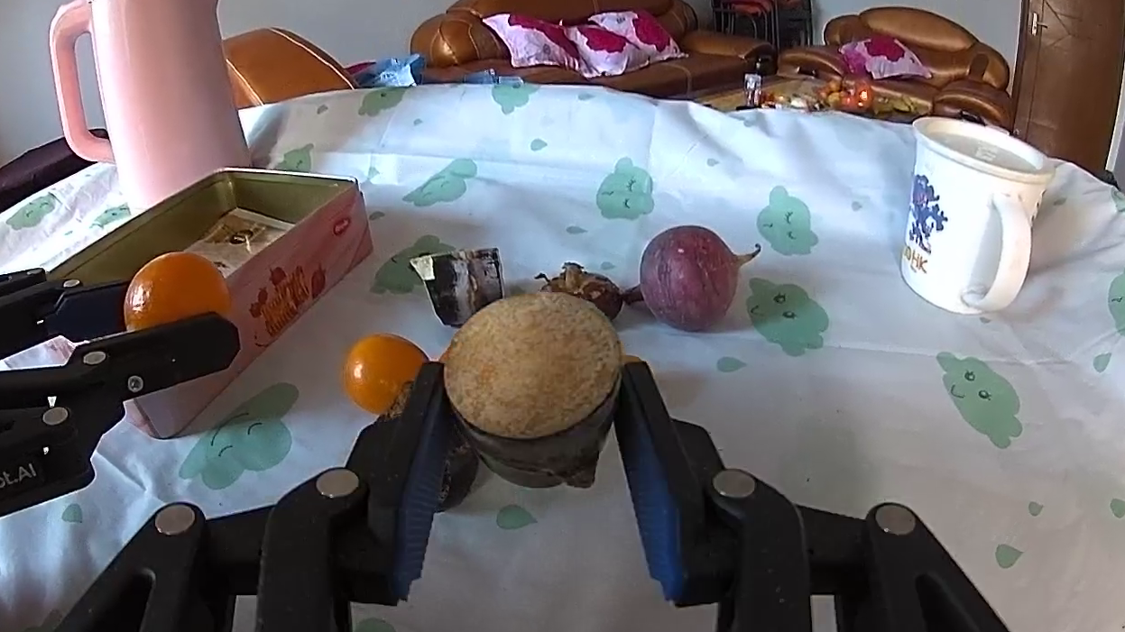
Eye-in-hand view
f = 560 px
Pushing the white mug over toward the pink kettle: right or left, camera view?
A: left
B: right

A

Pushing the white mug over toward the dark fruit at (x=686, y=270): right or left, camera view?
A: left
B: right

A

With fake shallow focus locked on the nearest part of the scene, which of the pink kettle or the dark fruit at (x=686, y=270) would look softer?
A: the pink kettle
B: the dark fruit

A

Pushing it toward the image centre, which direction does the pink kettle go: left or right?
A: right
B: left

A

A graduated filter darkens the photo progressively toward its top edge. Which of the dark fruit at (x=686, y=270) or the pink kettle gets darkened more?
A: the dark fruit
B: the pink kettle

B

